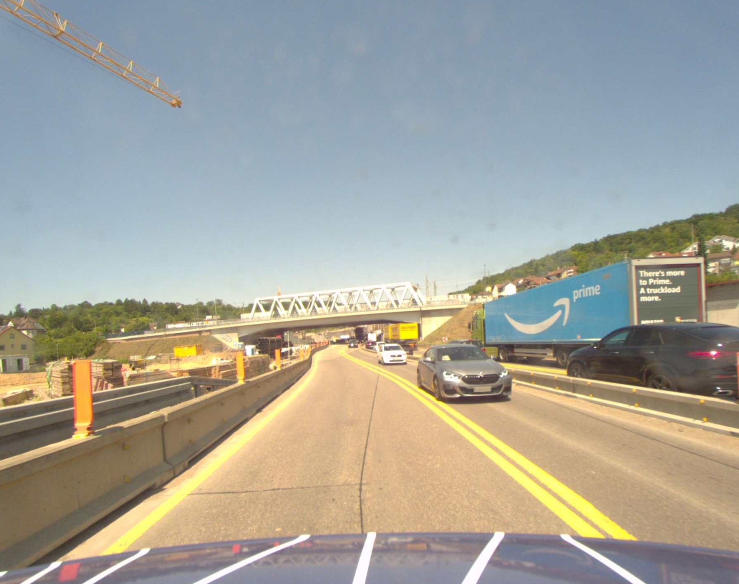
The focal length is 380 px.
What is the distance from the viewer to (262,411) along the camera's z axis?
9530mm

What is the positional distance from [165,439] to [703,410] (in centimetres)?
736

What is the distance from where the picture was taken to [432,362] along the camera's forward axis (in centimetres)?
1187

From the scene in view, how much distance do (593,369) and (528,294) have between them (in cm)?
1100

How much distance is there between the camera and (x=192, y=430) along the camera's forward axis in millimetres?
5370

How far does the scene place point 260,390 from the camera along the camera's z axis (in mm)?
9830

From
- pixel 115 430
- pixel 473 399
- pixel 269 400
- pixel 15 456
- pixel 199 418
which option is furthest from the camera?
pixel 269 400

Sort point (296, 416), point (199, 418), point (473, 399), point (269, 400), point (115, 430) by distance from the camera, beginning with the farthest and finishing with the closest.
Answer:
point (269, 400) → point (473, 399) → point (296, 416) → point (199, 418) → point (115, 430)

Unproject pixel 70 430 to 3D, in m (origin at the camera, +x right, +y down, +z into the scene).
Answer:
(-2.67, 1.24, 3.25)

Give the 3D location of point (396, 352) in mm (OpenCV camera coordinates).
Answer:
(1973, 4577, 27403)

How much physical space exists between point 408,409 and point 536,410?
2.89 meters

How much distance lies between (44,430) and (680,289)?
15737 millimetres

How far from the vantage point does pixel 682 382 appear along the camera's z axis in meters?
6.86

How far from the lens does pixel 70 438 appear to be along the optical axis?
12.9ft

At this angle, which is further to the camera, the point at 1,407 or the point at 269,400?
the point at 1,407

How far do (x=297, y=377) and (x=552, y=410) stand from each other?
39.7ft

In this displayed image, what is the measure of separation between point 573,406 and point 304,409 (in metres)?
6.57

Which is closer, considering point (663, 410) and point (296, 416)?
point (663, 410)

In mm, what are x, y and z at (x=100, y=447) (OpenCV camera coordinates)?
(-2627, 1518, 3535)

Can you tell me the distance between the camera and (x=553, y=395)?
9.38 metres

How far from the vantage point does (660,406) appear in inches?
240

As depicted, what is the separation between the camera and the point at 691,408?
5515 millimetres
